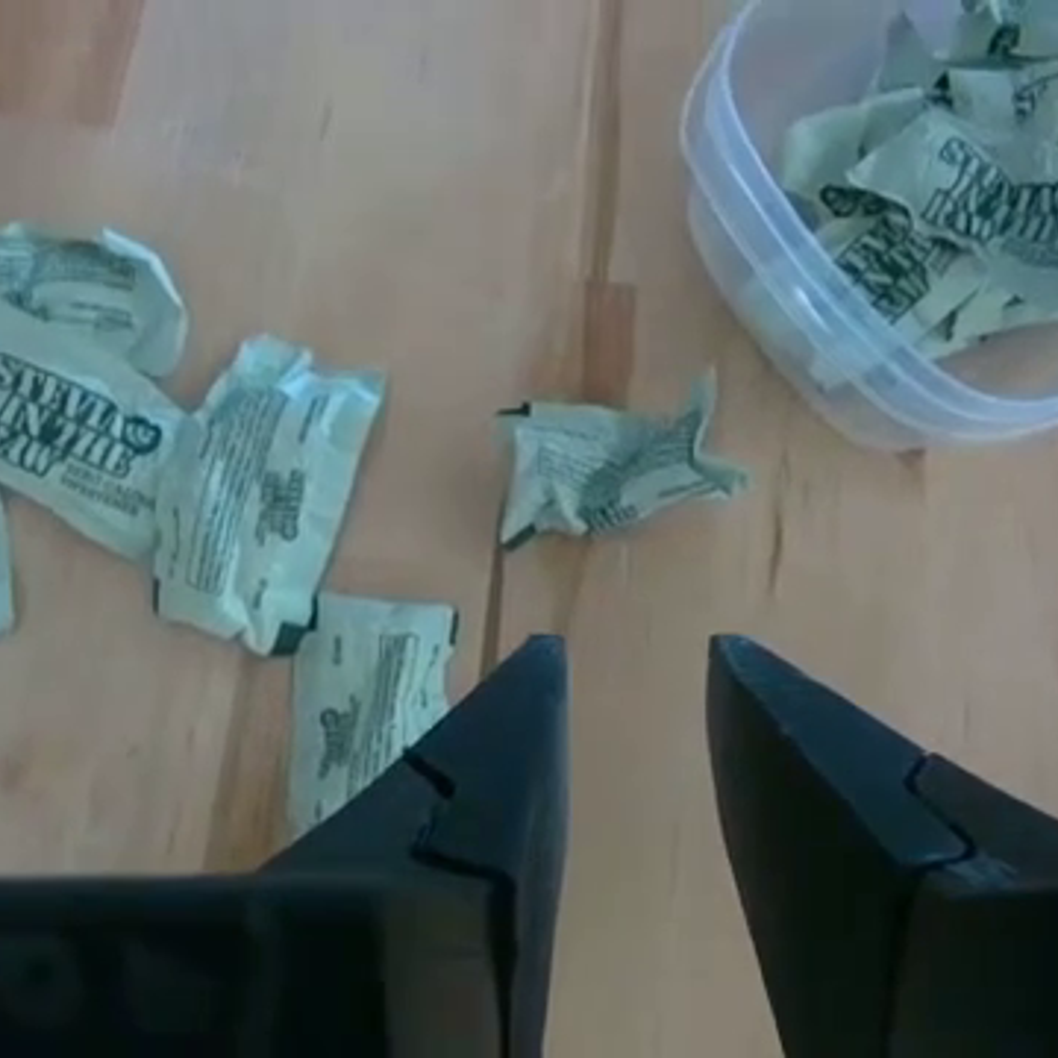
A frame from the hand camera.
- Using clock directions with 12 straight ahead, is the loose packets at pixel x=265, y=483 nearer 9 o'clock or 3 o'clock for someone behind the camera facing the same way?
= 9 o'clock
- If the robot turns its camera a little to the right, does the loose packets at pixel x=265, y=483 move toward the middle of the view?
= no
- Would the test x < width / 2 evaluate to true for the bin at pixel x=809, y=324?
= no
